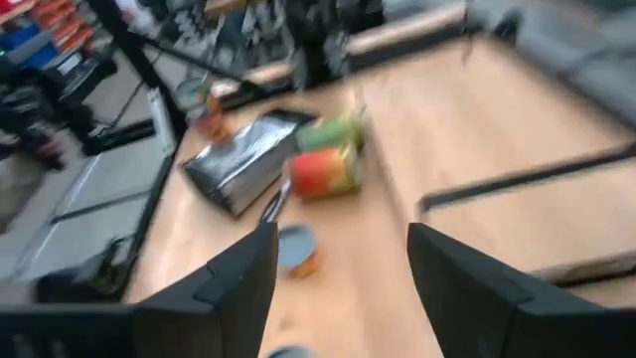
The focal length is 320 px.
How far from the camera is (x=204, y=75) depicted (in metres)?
0.583

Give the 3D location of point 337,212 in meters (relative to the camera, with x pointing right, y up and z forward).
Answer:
(0.029, -0.046, 0.457)

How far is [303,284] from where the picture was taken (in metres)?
0.394

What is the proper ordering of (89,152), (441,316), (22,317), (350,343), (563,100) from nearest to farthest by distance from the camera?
(22,317) → (441,316) → (350,343) → (563,100) → (89,152)

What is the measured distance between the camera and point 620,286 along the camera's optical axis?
0.296 metres

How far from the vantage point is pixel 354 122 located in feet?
1.643

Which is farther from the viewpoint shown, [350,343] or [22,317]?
[350,343]

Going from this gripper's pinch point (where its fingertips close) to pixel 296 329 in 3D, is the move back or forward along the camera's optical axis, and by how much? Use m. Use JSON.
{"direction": "forward", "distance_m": 0.248}

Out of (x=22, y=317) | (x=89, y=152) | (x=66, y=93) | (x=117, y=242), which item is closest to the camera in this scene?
(x=22, y=317)

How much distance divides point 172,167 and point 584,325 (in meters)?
0.701

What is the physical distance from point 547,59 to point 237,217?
573 mm

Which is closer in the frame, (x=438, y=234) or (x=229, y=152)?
(x=438, y=234)

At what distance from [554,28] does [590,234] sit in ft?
1.583

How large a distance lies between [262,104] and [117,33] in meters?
0.303

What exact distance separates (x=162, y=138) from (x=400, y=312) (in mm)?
601

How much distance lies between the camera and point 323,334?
345mm

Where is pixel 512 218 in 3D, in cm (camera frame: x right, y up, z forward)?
(19.7, -3.9, 32.5)

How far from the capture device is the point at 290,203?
49.5 centimetres

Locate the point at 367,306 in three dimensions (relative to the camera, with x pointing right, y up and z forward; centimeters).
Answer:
(5.5, -13.8, 35.3)

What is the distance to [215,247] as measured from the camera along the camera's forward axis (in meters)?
0.476

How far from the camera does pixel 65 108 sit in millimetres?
718

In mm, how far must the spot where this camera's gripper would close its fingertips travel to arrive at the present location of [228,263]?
49

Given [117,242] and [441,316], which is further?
[117,242]

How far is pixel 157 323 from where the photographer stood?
0.037m

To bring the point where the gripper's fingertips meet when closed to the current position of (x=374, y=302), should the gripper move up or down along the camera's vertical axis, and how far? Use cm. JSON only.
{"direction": "down", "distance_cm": 11.6}

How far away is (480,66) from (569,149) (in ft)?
0.699

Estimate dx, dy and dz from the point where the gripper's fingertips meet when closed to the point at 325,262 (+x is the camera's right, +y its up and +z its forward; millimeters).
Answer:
(0, -84, 298)
